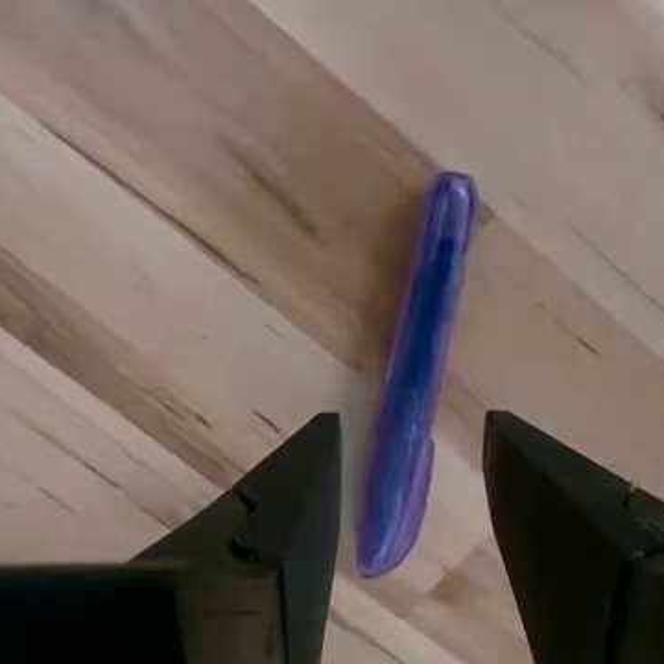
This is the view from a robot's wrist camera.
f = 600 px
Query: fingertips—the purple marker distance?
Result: 0.7 in
